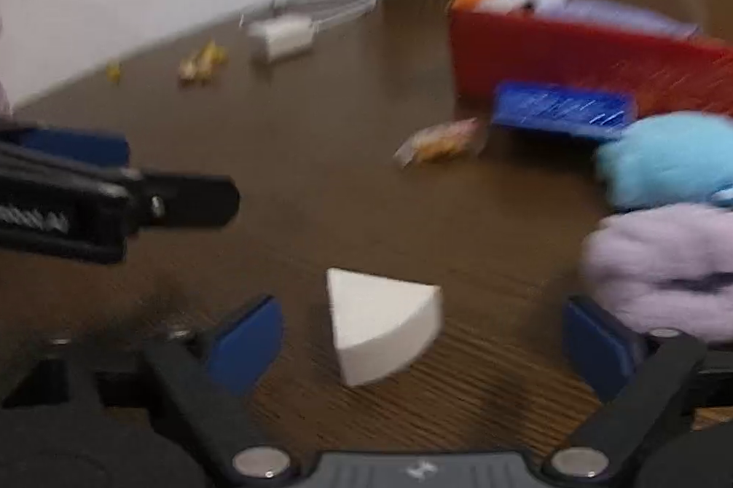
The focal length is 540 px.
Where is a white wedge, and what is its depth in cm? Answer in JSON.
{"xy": [382, 325], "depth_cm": 17.7}
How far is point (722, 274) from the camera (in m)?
0.161
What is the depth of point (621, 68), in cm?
31.1
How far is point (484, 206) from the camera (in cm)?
27.3
